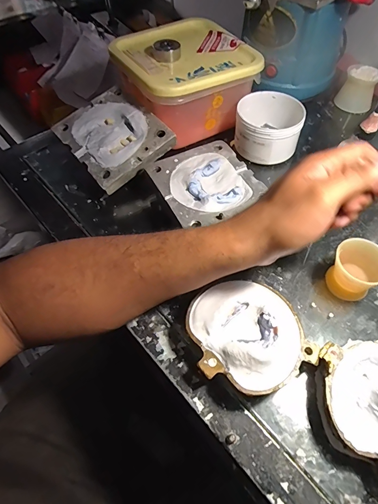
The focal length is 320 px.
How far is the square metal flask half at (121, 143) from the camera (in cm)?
41.1
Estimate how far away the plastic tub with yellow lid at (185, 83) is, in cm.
47.0
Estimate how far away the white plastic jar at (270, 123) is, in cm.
44.9
